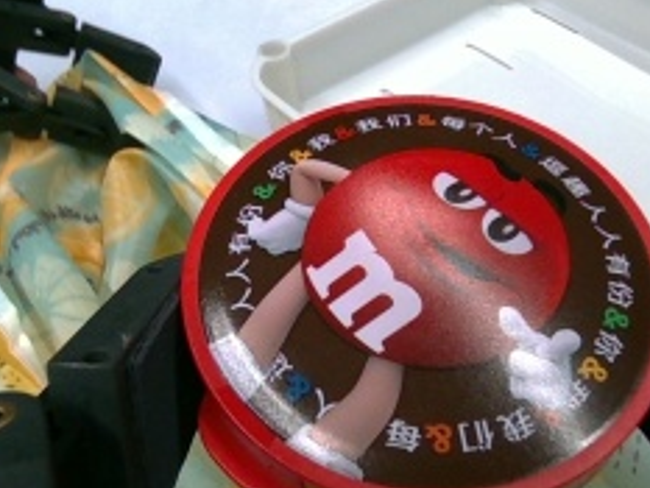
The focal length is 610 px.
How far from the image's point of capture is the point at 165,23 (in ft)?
1.315

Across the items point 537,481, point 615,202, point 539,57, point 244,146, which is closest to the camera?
point 537,481

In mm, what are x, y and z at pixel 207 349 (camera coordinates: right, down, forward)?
(-15, 14, 78)

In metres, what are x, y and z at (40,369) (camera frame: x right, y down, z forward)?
(-0.081, 0.036, 0.176)

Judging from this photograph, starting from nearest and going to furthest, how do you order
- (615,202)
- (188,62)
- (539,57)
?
(615,202)
(539,57)
(188,62)

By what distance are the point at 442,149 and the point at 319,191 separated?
0.021m

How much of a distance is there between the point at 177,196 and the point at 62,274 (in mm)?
51

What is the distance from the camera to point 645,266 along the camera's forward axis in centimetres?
8.2

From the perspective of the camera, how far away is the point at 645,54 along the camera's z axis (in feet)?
1.068

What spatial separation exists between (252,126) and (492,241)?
25.4 cm

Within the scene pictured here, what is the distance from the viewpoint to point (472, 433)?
0.070 m

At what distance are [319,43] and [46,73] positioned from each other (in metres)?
0.172

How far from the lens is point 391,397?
73mm

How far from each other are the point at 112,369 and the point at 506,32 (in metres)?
0.342

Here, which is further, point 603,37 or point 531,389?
point 603,37

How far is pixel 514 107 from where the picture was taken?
1.016ft

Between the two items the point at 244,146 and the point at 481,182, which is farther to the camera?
the point at 244,146

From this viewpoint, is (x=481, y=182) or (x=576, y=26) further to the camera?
(x=576, y=26)

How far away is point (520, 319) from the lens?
78 mm

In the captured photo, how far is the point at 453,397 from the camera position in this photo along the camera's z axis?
73 mm

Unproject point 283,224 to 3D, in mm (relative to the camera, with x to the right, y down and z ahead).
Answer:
(-6, -3, 89)

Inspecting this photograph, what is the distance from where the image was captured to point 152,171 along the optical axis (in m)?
0.237
